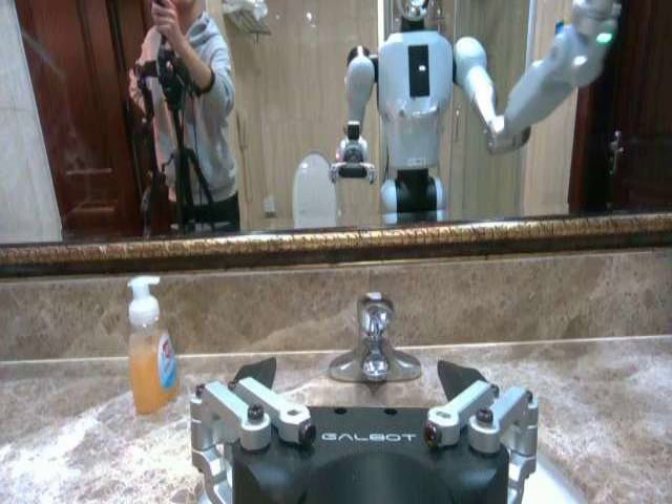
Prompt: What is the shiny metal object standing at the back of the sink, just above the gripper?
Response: A faucet

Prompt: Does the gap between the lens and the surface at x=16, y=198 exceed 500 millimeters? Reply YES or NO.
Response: YES

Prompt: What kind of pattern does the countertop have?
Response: It has a mottled, marble-like pattern with lighter and darker patches.

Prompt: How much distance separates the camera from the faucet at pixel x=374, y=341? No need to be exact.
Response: roughly 495 millimeters

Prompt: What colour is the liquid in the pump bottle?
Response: Orange

